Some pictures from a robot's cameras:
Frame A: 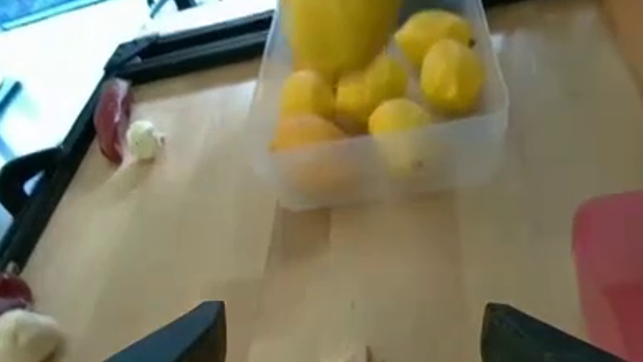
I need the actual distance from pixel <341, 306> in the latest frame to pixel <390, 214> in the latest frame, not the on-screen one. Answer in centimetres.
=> Approximately 8.4 cm
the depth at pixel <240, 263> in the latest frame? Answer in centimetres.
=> Approximately 40.1 cm
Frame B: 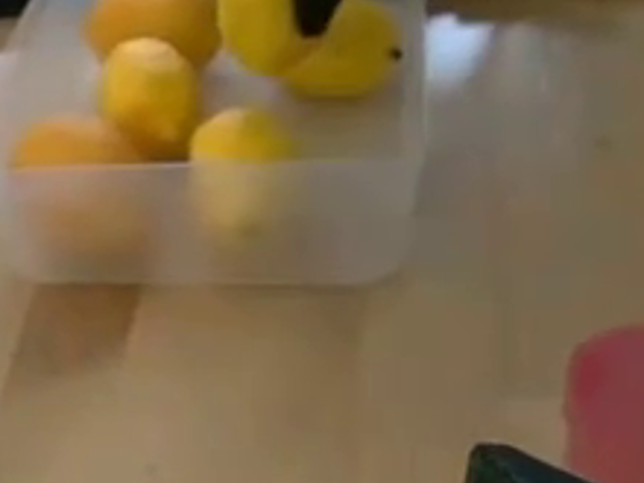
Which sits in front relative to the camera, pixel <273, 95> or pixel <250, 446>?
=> Pixel <250, 446>
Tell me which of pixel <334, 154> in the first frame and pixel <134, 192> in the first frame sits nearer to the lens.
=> Pixel <334, 154> in the first frame
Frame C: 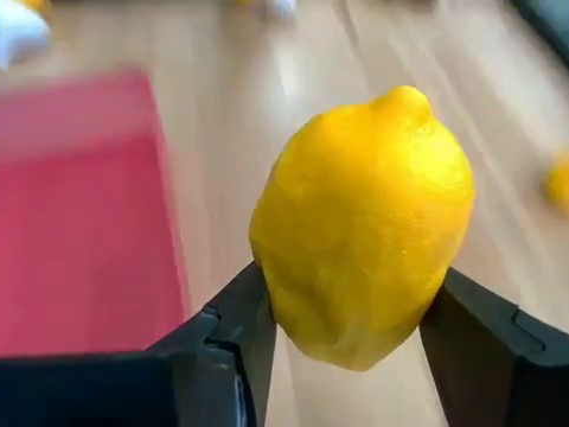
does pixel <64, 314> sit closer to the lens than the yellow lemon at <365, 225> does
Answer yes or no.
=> No
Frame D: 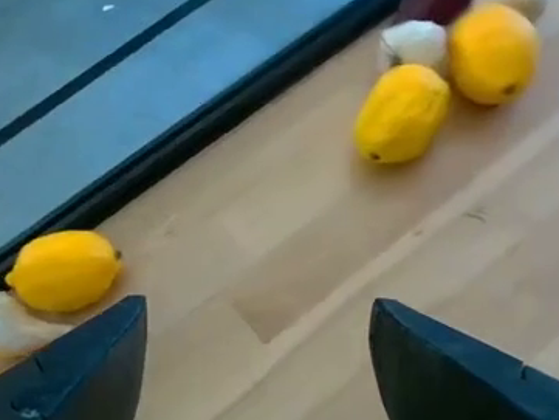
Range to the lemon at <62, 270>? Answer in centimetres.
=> Approximately 29.1 cm
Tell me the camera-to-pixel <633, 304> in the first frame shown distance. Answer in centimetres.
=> Approximately 29.4 cm
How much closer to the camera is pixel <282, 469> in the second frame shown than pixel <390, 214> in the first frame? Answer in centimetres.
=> 7.2 cm
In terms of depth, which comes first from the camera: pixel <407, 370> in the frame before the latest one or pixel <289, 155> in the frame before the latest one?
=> Pixel <289, 155> in the frame before the latest one
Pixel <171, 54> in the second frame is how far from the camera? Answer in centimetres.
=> Approximately 45.0 cm
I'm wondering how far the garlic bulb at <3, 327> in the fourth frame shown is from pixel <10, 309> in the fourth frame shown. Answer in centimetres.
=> Approximately 1.2 cm
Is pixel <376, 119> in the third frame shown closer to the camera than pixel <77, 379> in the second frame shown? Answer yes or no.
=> Yes
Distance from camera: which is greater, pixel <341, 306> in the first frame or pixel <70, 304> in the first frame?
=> Pixel <70, 304> in the first frame
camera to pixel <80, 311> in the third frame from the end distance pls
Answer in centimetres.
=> Approximately 38.5 cm
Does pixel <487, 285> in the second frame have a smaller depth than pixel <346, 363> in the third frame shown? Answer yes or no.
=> No
